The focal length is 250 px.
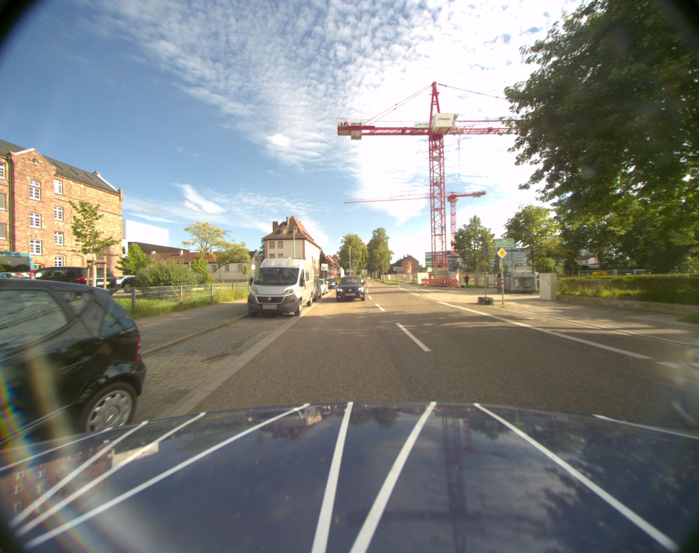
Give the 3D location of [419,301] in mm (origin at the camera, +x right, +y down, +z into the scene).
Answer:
(4263, 1361, 15183)

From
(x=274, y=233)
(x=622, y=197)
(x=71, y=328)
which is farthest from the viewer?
(x=274, y=233)

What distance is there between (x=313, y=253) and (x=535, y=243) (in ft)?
196

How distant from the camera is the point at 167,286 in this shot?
12.5 m

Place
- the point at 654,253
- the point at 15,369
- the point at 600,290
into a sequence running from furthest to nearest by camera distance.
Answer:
the point at 654,253 > the point at 600,290 > the point at 15,369

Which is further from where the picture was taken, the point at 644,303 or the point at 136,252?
the point at 136,252

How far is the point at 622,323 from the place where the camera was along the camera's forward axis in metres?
7.60

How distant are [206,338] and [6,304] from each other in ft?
17.6

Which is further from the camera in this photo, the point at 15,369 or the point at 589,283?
the point at 589,283

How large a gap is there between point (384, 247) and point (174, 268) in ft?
202

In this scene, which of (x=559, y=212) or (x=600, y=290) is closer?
(x=559, y=212)

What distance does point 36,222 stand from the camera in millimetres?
34183

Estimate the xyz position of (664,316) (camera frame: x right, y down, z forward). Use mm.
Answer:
(10657, 1268, 8349)

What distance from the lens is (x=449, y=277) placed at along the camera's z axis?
3395cm

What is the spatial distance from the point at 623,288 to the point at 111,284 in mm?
23463

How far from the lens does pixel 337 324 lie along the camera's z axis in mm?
8791

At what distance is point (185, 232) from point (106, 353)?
15.6m

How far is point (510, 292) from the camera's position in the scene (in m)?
19.7

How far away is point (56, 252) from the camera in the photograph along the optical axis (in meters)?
36.2

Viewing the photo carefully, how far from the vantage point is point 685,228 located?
756cm

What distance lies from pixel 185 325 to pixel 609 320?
14.5 m

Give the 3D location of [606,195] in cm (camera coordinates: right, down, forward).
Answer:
(827, -270, 796)

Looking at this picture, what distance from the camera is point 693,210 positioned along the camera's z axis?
7.49 metres
